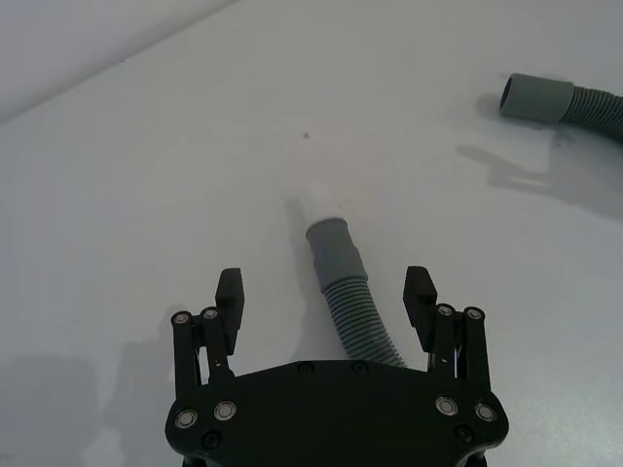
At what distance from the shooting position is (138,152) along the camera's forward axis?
0.878 feet

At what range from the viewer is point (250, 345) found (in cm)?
20.8

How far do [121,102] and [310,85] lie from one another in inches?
5.78

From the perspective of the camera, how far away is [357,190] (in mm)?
261

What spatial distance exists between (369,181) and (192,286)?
5.34 inches

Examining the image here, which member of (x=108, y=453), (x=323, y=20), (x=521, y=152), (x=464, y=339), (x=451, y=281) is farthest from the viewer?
(x=323, y=20)

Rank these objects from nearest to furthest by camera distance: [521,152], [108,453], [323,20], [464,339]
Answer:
[464,339], [108,453], [521,152], [323,20]

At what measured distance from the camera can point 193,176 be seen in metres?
0.260

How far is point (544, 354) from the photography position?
8.47 inches

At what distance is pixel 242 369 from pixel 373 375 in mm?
114

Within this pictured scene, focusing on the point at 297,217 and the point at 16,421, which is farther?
the point at 297,217

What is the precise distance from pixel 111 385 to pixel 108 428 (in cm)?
2.0

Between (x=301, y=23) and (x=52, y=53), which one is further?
(x=301, y=23)

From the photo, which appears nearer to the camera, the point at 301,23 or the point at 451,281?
the point at 451,281

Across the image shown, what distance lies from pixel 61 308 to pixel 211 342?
0.128 m

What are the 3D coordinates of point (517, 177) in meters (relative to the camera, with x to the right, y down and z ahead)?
(0.151, -0.042, 0.277)

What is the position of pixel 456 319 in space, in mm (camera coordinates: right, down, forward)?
(54, 32, 143)

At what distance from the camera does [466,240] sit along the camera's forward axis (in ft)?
0.816

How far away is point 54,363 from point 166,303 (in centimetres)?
6.2

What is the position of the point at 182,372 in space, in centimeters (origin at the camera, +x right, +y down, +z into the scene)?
(-4.1, 4.4, 12.3)

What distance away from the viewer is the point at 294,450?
85 millimetres

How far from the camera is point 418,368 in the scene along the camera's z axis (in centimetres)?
20.7

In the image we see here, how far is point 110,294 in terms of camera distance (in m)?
0.218
